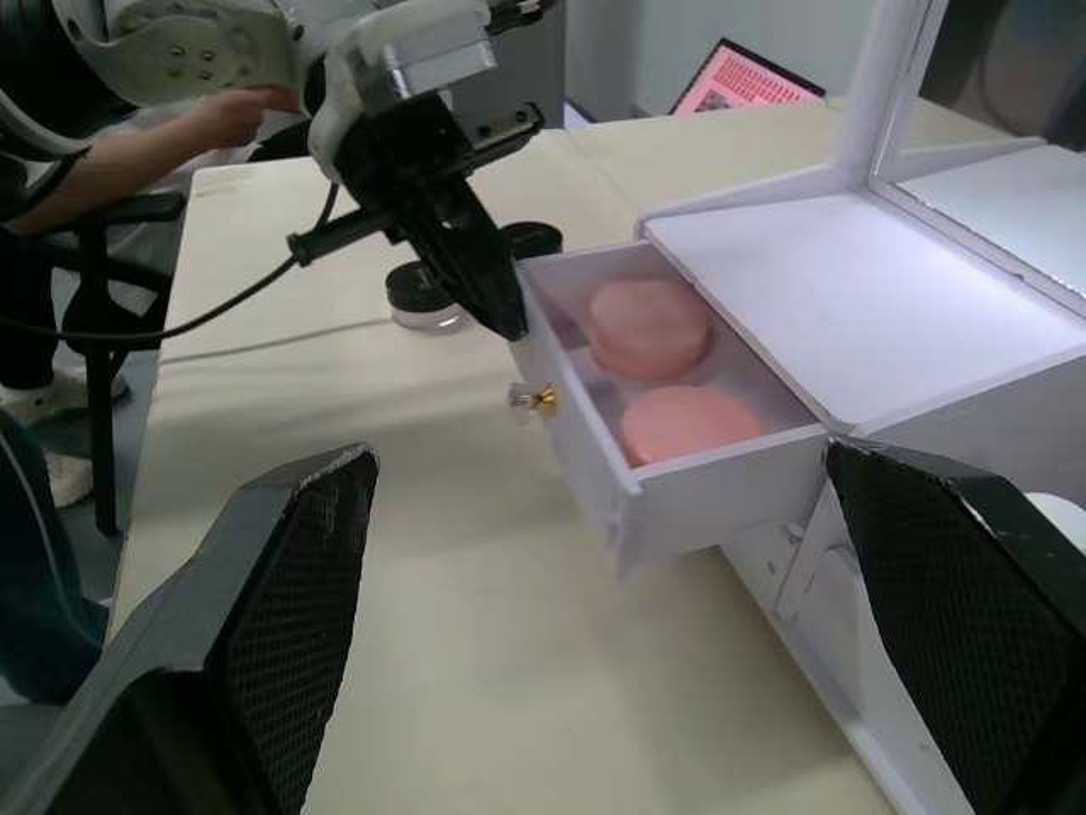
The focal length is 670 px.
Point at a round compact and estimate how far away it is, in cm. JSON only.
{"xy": [672, 423], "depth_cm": 25.6}
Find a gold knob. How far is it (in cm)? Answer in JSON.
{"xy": [530, 403], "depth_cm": 26.9}
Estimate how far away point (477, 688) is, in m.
0.278
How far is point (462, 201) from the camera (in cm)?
26.7
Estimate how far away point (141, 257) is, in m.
0.981
